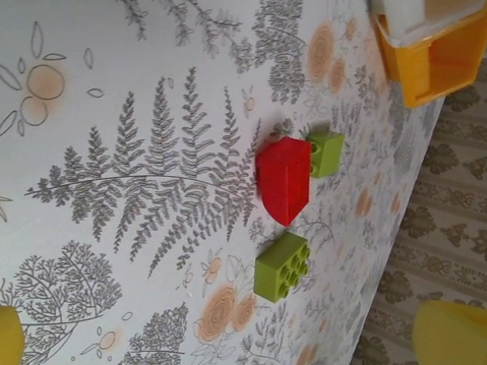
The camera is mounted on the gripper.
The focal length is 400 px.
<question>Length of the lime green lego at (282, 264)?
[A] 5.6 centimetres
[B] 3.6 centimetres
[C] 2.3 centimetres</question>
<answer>[A] 5.6 centimetres</answer>
